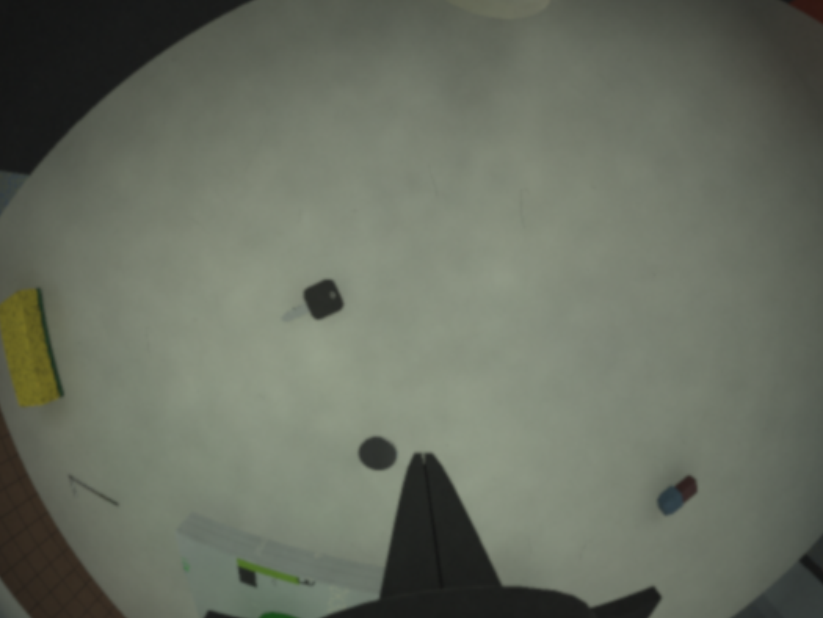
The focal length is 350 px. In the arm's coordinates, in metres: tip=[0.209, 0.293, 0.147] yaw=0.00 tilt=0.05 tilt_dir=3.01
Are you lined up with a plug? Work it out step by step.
Plug: at (677, 496)
Spot straight below the gripper: (421, 420)
Offset right in the picture ≈ 0.201 m
Offset up in the picture ≈ -0.073 m
Picture right, in the arm's axes = (cos(yaw), sin(yaw)) = (cos(0.00), sin(0.00)) = (1.000, 0.000)
Picture up, in the arm's axes = (-sin(yaw), cos(yaw)) = (0.000, 1.000)
Move = offset right × picture right + offset up × picture up = 0.201 × (1.000, 0.000) + (-0.073) × (0.000, 1.000) = (0.201, -0.073) m
New position = tip + move = (0.209, 0.293) + (0.201, -0.073) = (0.410, 0.220) m
Length of the move = √(0.201² + (-0.073)²) = 0.214 m
Lined up (within 0.02 m)? 0.214 ≥ 0.02, so no
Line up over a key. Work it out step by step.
Key: at (317, 301)
Spot straight below the gripper: (421, 420)
Offset right in the picture ≈ -0.058 m
Offset up in the picture ≈ 0.071 m
Picture right, in the arm's axes = (cos(yaw), sin(yaw)) = (cos(0.00), sin(0.00)) = (1.000, 0.000)
Picture up, in the arm's axes = (-sin(yaw), cos(yaw)) = (0.000, 1.000)
Move = offset right × picture right + offset up × picture up = -0.058 × (1.000, 0.000) + 0.071 × (0.000, 1.000) = (-0.058, 0.071) m
New position = tip + move = (0.209, 0.293) + (-0.058, 0.071) = (0.151, 0.364) m
Length of the move = √((-0.058)² + 0.071²) = 0.092 m
Lined up before moving (within 0.02 m)? 0.092 ≥ 0.02, so no
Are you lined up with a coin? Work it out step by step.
Coin: at (378, 454)
Spot straight below the gripper: (421, 420)
Offset right in the picture ≈ -0.027 m
Offset up in the picture ≈ -0.022 m
Picture right, in the arm's axes = (cos(yaw), sin(yaw)) = (cos(0.00), sin(0.00)) = (1.000, 0.000)
Picture up, in the arm's axes = (-sin(yaw), cos(yaw)) = (0.000, 1.000)
Move = offset right × picture right + offset up × picture up = -0.027 × (1.000, 0.000) + (-0.022) × (0.000, 1.000) = (-0.027, -0.022) m
New position = tip + move = (0.209, 0.293) + (-0.027, -0.022) = (0.182, 0.271) m
Length of the move = √((-0.027)² + (-0.022)²) = 0.035 m
Lined up (within 0.02 m)? 0.035 ≥ 0.02, so no
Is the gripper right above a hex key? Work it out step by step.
Hex key: at (90, 490)
Spot straight below the gripper: (421, 420)
Offset right in the picture ≈ -0.334 m
Offset up in the picture ≈ -0.114 m
Picture right, in the arm's axes = (cos(yaw), sin(yaw)) = (cos(0.00), sin(0.00)) = (1.000, 0.000)
Picture up, in the arm's axes = (-sin(yaw), cos(yaw)) = (0.000, 1.000)
Move = offset right × picture right + offset up × picture up = -0.334 × (1.000, 0.000) + (-0.114) × (0.000, 1.000) = (-0.334, -0.114) m
New position = tip + move = (0.209, 0.293) + (-0.334, -0.114) = (-0.125, 0.179) m
Length of the move = √((-0.334)² + (-0.114)²) = 0.353 m
Lined up (within 0.02 m)? 0.353 ≥ 0.02, so no
